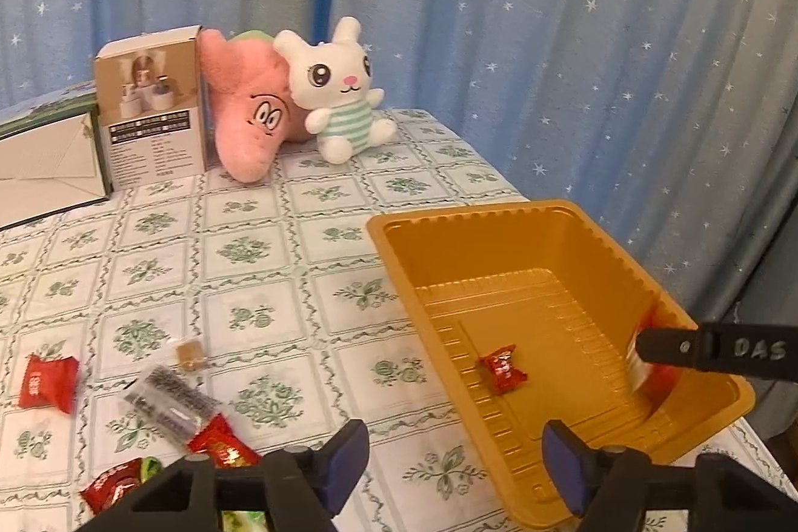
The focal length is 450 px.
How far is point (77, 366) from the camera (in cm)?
25.8
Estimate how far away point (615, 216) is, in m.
1.112
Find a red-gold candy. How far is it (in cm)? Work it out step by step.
Position in the image: (504, 377)
Endpoints: (496, 350), (512, 388)
Apparent size = sqrt((512 - 496)^2 + (388 - 350)^2) = 41 px
Real size: about 3.1 cm
Depth = focal length * real size / apparent size = 450 * 3.1 / 41 = 34.0 cm
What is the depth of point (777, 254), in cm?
100.4
